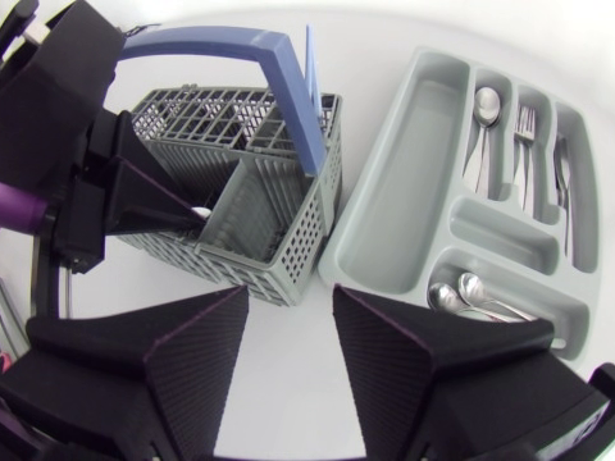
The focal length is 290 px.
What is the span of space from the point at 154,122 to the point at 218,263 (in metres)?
0.16

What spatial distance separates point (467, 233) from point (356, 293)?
199mm

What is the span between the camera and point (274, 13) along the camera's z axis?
583 mm

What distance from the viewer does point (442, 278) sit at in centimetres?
24.1

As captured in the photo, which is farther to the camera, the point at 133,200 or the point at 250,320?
the point at 250,320

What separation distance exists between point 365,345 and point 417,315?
0.02 metres

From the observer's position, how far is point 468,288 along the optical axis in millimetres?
233

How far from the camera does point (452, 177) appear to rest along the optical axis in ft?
0.81

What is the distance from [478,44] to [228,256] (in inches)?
24.62

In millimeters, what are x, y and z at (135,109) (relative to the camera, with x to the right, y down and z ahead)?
(-182, -127, 251)

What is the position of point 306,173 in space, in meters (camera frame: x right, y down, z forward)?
(0.000, -0.035, 0.177)

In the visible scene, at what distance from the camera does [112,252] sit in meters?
0.32

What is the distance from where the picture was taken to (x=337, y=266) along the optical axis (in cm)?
23.9

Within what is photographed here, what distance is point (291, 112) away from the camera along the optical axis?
135 millimetres

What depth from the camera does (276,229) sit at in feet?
0.88

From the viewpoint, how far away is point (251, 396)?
0.751 ft

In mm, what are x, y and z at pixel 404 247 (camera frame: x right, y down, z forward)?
(93, 17, 271)

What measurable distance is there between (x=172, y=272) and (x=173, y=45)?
244 millimetres

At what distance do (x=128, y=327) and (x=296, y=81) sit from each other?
0.12 m

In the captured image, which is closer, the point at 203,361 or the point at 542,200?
the point at 203,361

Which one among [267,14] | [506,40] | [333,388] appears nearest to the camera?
[333,388]

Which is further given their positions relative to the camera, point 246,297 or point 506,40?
point 506,40

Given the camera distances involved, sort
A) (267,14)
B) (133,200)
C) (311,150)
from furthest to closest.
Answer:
(267,14) → (311,150) → (133,200)
